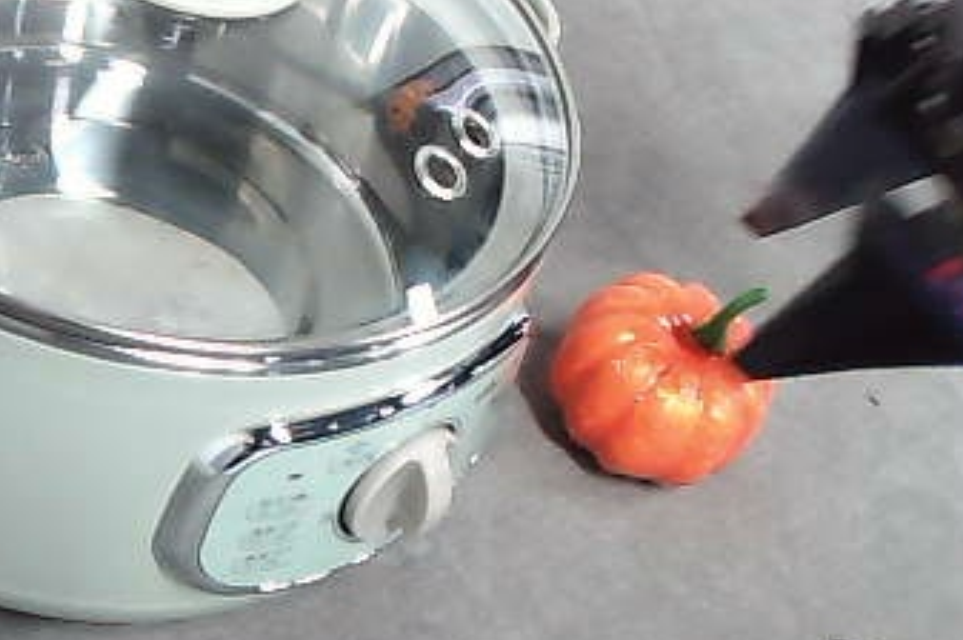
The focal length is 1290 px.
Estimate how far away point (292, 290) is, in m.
0.478
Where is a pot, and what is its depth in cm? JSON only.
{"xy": [121, 158], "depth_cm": 48.2}
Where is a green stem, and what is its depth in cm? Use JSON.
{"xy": [712, 330], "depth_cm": 47.9}
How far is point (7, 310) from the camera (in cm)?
28.4
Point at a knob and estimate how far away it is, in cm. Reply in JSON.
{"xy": [401, 498], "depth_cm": 35.0}
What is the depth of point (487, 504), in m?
0.472
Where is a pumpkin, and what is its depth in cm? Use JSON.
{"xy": [650, 387], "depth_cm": 47.2}
